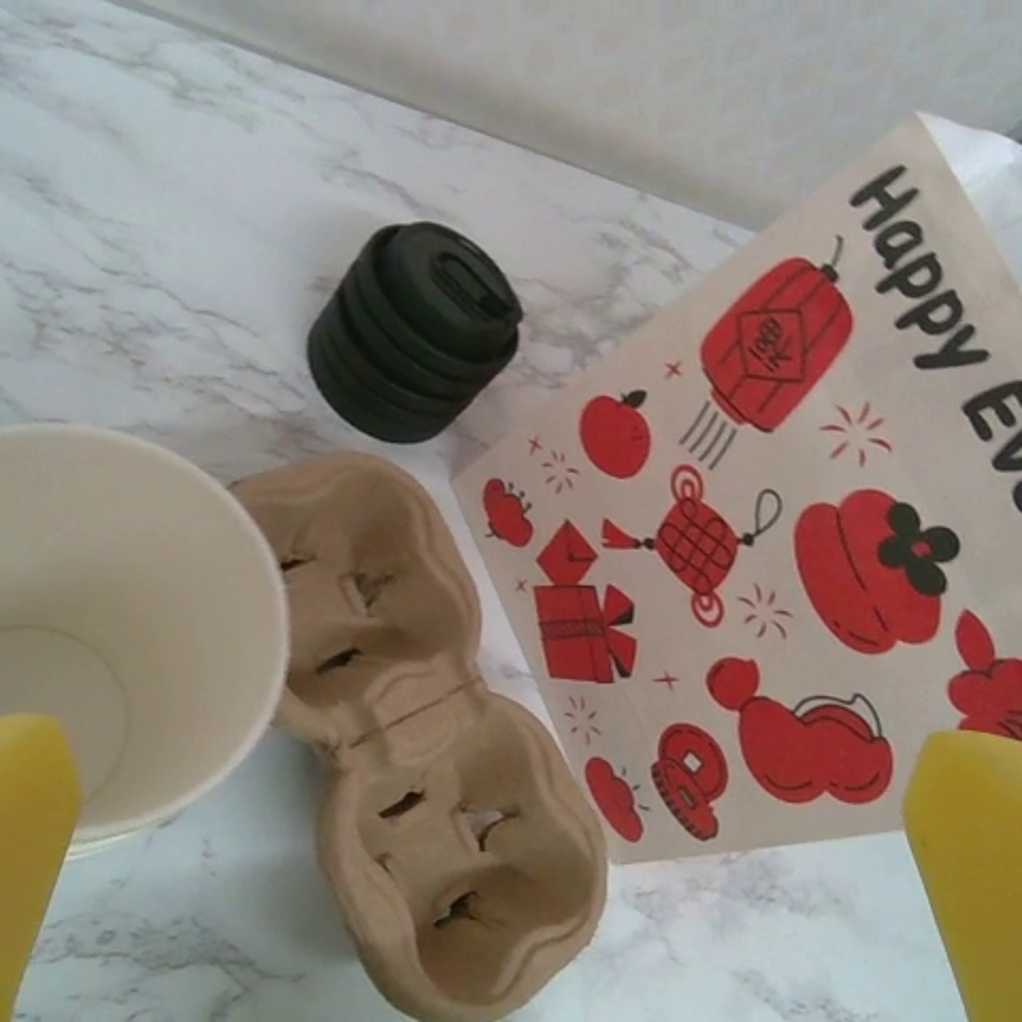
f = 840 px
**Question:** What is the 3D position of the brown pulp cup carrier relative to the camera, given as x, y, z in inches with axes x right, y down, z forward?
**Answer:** (-0.4, 5.6, 13.5)

